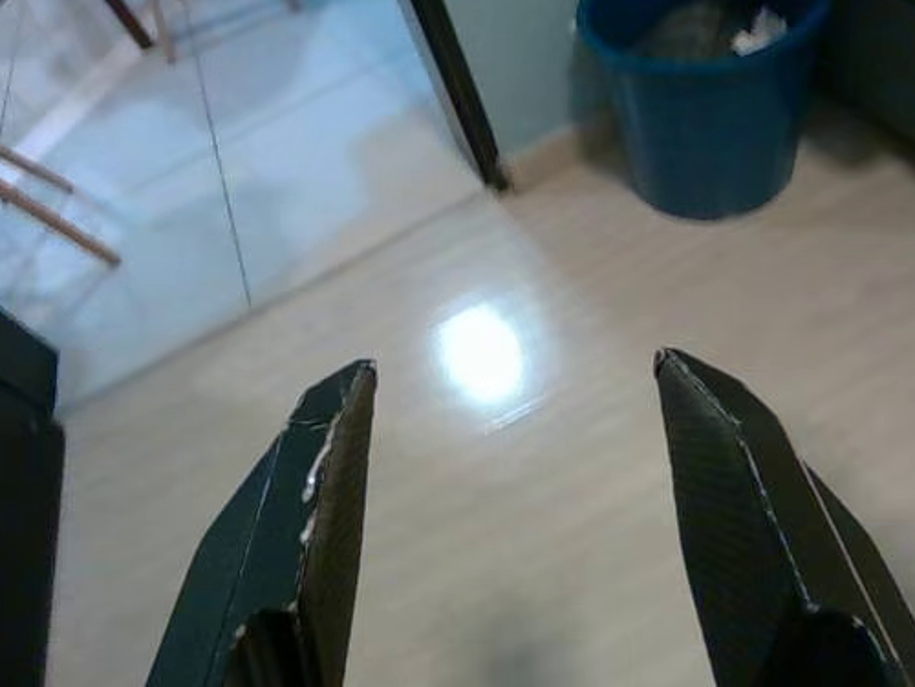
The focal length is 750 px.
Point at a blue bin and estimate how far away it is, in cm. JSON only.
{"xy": [709, 125], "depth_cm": 86.7}
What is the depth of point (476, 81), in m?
1.024
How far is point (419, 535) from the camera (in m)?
0.871
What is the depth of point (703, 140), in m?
0.889
